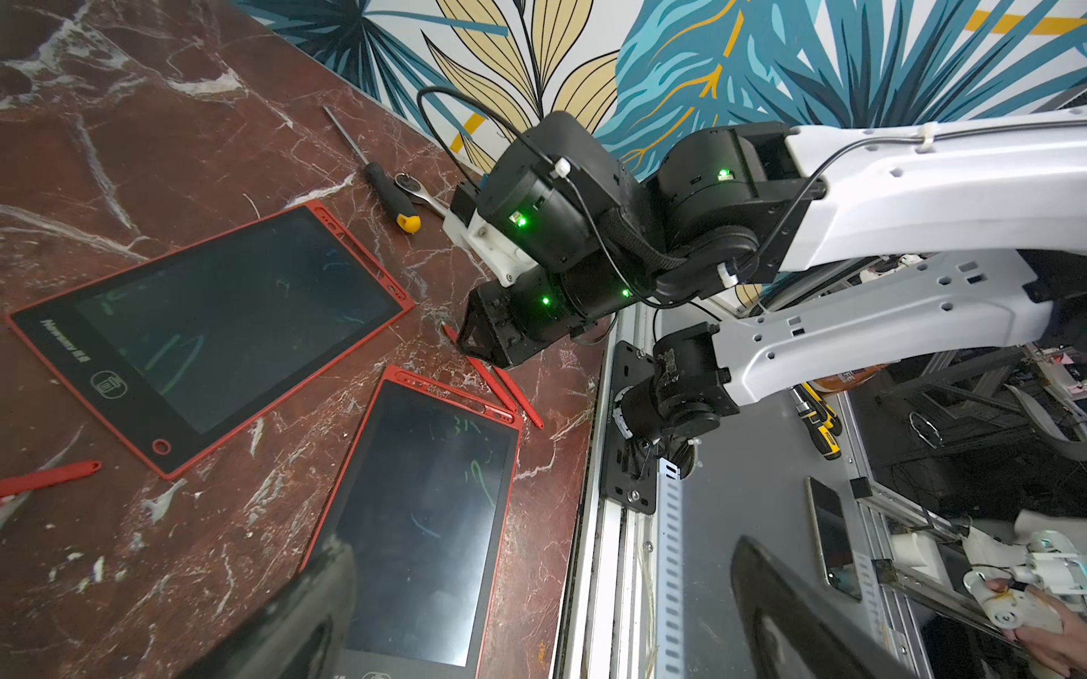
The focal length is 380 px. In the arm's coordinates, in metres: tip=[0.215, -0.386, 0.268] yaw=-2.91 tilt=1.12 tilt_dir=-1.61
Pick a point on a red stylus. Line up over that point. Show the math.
Red stylus: pixel (450, 333)
Where the gripper would land: (376, 586)
Gap right in the image ≈ 0.026 m
Gap up in the image ≈ 0.215 m
Image right, in the arm's axes = (cos(yaw), sin(yaw)) = (cos(-2.91), sin(-2.91)) = (-0.973, -0.230)
Image up, in the arm's axes = (-sin(yaw), cos(yaw)) = (0.230, -0.973)
Move = gap right × image right + gap up × image up = 0.026 × (-0.973, -0.230) + 0.215 × (0.230, -0.973) = (0.024, -0.215) m
Target = tip + move = (0.215, -0.386) + (0.024, -0.215) = (0.239, -0.601) m
Distance to move = √(0.024² + (-0.215)²) = 0.216 m
Lined up to begin with (within 0.02 m)? 0.216 ≥ 0.02, so no
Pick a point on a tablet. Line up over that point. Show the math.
Tablet: pixel (183, 343)
Where the gripper would land: (376, 586)
Gap right in the image ≈ -0.171 m
Gap up in the image ≈ 0.143 m
Image right, in the arm's axes = (cos(yaw), sin(yaw)) = (cos(-2.91), sin(-2.91)) = (-0.973, -0.230)
Image up, in the arm's axes = (-sin(yaw), cos(yaw)) = (0.230, -0.973)
Move = gap right × image right + gap up × image up = -0.171 × (-0.973, -0.230) + 0.143 × (0.230, -0.973) = (0.199, -0.100) m
Target = tip + move = (0.215, -0.386) + (0.199, -0.100) = (0.414, -0.486) m
Distance to move = √(0.199² + (-0.100)²) = 0.223 m
Lined up to begin with (within 0.02 m)? 0.223 ≥ 0.02, so no
